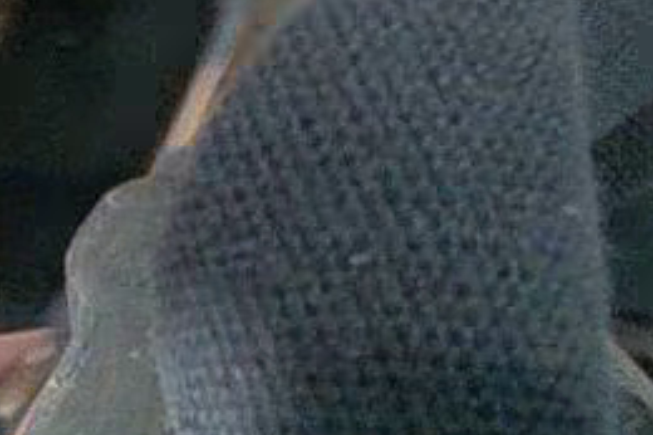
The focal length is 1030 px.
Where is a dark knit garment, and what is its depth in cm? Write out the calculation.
Position in the image: (388, 385)
Edges: (161, 316), (601, 277)
Apparent span = √((601 − 161)² + (316 − 277)²) = 442 px
True span ≈ 2.5 cm
Distance = focal length × true span ÷ apparent span = 1030 × 2.5 ÷ 442 = 5.8 cm
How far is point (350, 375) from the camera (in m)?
0.054
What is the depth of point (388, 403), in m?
0.054
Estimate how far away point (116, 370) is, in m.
0.068
